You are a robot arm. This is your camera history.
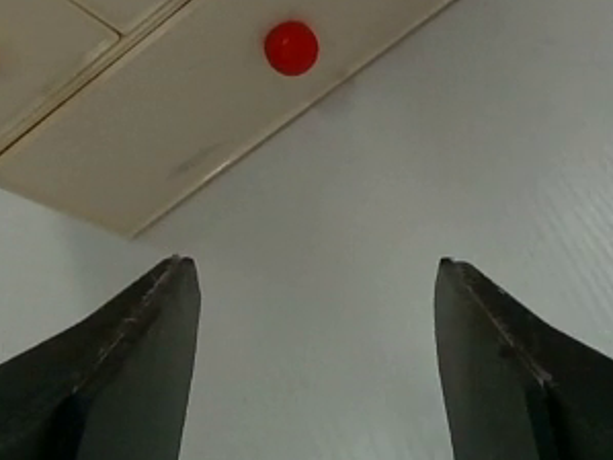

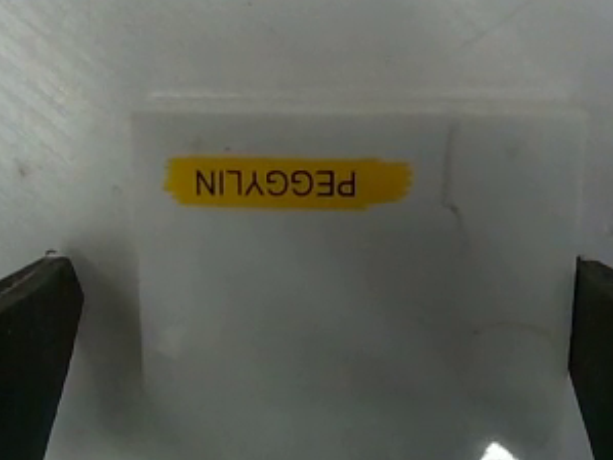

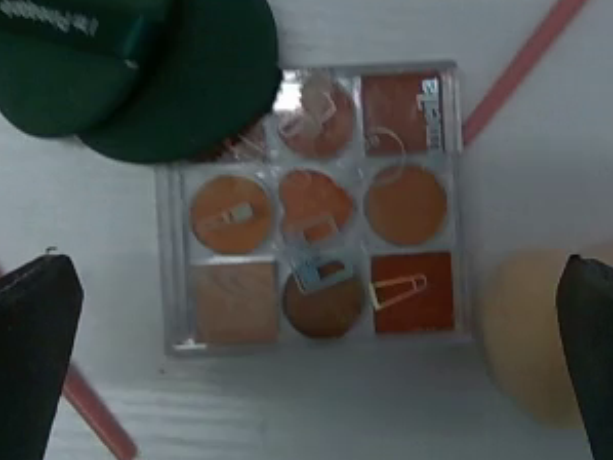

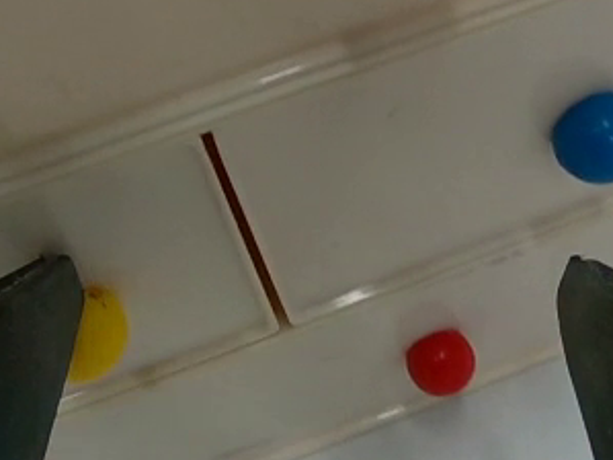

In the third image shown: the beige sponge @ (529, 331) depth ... 19.0 cm
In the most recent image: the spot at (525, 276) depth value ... 21.2 cm
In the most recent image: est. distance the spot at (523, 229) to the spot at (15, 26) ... 12.8 cm
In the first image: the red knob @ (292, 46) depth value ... 27.0 cm
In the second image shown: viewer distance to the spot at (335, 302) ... 14.5 cm
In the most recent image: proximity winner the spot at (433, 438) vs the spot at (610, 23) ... The spot at (610, 23)
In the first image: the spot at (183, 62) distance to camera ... 26.9 cm
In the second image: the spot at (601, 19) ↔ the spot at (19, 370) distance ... 11.1 cm
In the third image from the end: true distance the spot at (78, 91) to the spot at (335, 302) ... 5.9 cm
